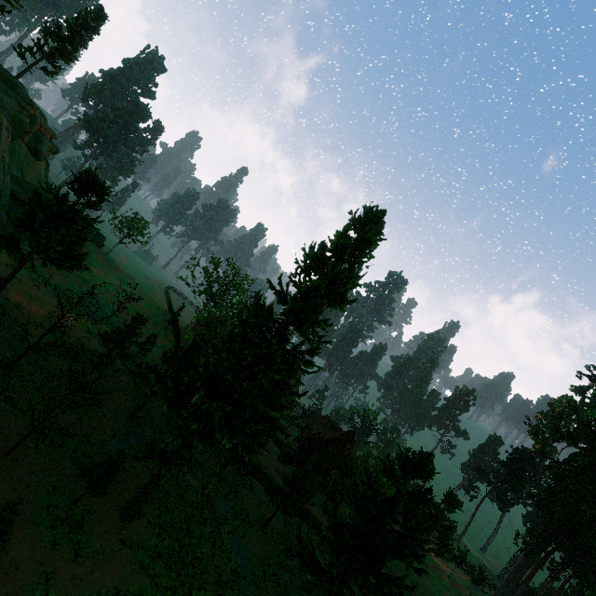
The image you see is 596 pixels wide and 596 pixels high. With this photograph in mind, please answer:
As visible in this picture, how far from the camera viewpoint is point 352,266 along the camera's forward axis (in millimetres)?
20578

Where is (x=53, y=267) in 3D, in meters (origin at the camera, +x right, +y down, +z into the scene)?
(-28.30, -3.50, 34.50)

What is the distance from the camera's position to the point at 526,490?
69.8 meters

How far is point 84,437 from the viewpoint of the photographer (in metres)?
19.9

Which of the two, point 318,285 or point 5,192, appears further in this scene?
point 5,192

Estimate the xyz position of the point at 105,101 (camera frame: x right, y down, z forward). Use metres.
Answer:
(-49.04, -50.23, 76.00)

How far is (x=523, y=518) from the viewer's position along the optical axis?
68.2 metres

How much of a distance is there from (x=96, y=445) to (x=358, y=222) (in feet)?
76.1

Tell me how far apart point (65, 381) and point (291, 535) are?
23677mm

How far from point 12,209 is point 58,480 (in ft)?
96.7

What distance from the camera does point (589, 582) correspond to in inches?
1484

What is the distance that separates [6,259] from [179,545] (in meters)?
27.9

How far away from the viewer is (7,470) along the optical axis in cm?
1512

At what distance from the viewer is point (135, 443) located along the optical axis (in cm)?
2269

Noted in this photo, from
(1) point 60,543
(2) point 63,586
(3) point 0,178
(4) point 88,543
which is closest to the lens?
(2) point 63,586

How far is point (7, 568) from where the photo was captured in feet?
40.2

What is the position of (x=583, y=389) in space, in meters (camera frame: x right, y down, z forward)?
(51.42, 16.53, 53.69)

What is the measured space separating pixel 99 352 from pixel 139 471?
1377 centimetres

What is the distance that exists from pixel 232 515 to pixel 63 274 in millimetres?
32618

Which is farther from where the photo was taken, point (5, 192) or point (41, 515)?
point (5, 192)

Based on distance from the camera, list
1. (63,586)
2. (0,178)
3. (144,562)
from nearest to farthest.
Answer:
(63,586), (144,562), (0,178)

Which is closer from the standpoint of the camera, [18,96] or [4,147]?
[4,147]

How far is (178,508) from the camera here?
20922 millimetres
